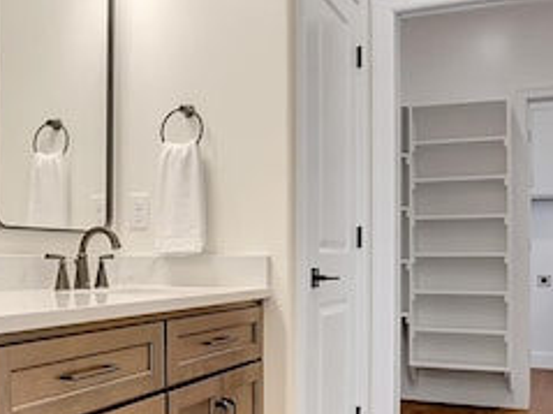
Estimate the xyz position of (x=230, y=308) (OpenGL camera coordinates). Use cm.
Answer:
(-14, -29, -218)

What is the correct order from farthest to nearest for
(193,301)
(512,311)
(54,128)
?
1. (512,311)
2. (54,128)
3. (193,301)

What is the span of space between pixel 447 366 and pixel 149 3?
3.53 metres

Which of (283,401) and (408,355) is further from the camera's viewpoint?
(408,355)

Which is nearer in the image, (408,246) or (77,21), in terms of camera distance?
(77,21)

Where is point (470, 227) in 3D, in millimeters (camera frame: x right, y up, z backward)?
(1265, -154, -5504)

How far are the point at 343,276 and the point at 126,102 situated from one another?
109 cm

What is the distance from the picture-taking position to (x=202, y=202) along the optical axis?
2463mm

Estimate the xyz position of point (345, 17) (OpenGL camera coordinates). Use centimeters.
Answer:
(25, 75, -321)

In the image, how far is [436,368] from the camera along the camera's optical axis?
5.39 m

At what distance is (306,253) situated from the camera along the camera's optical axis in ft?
8.41

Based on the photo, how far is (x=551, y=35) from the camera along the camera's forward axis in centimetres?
558

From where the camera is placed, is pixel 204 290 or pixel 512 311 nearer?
pixel 204 290

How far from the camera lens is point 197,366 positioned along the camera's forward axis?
196cm

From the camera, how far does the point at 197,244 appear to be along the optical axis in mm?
2410

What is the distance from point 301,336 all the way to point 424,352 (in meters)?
3.08

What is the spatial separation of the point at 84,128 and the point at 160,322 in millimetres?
920

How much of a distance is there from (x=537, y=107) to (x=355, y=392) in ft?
15.2

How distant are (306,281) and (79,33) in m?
1.09

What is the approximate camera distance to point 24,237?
7.17ft

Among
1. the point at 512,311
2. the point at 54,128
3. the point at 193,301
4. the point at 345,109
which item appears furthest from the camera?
the point at 512,311

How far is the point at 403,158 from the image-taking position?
552 cm

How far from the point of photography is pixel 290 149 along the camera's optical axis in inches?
96.9
